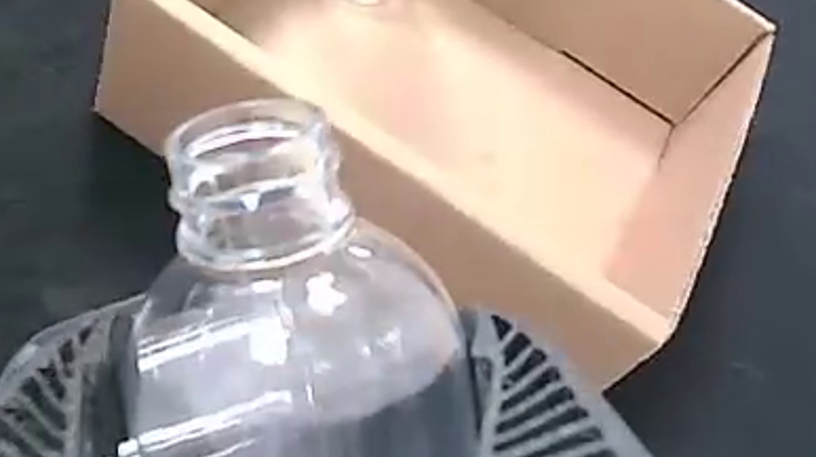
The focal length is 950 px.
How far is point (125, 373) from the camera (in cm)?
11.7
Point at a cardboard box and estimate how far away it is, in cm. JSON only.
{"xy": [542, 108], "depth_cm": 31.4}
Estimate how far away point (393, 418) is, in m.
0.11
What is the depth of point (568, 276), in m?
0.20
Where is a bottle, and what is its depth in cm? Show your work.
Location: (304, 396)
Edges: (129, 392), (473, 392)
Size in pixels = 473 − 129 = 344 px
Real size ≈ 4.1 cm
Depth = focal length × real size ÷ size in pixels = 950 × 4.1 ÷ 344 = 11.3 cm
